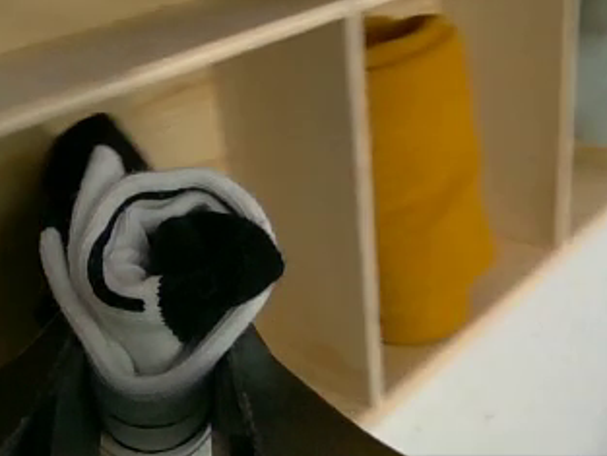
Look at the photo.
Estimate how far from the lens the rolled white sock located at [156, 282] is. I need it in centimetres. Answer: 11.0 cm.
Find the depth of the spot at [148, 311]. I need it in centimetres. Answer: 10.8 cm.
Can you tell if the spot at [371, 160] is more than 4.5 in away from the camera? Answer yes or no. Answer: Yes.
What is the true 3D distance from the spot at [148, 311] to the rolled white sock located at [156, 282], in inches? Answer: 0.2 in.
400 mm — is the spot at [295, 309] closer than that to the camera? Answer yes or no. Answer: Yes.
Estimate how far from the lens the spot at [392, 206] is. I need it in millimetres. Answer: 206 mm.
